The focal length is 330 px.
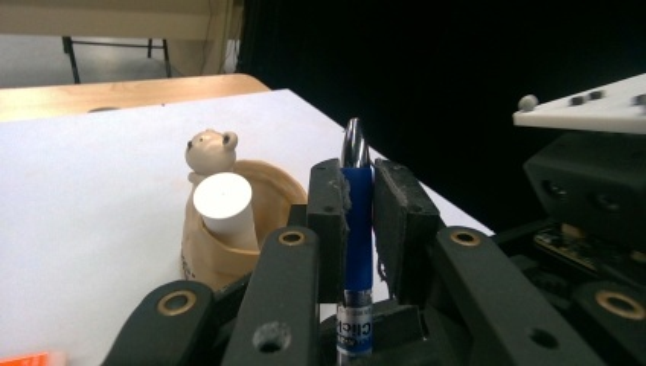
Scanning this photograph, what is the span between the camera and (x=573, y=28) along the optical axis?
2.342 ft

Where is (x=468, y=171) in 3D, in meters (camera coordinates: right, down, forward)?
(0.410, -0.033, 0.931)

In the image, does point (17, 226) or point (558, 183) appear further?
point (17, 226)

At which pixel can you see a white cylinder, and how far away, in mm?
[224,202], 152 mm

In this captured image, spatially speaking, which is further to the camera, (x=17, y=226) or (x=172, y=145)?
(x=172, y=145)

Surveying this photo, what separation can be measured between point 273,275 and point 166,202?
0.241 metres

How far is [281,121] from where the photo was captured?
1.422 ft

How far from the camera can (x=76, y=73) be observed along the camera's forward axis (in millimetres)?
1586

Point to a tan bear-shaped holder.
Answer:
(229,229)

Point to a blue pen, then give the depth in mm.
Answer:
[355, 229], 91 mm

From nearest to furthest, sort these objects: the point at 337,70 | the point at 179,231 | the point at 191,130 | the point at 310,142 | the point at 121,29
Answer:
1. the point at 179,231
2. the point at 191,130
3. the point at 310,142
4. the point at 337,70
5. the point at 121,29

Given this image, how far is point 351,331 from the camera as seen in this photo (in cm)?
9.2

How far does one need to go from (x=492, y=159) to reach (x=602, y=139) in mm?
849

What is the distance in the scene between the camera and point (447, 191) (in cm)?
98.9

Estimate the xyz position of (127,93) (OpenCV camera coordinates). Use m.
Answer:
(-0.249, -0.113, 0.417)

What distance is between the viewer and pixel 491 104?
0.849m

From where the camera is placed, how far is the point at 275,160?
360mm

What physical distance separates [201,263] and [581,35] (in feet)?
2.948

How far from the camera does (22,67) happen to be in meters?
1.582

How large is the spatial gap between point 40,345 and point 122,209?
0.103m
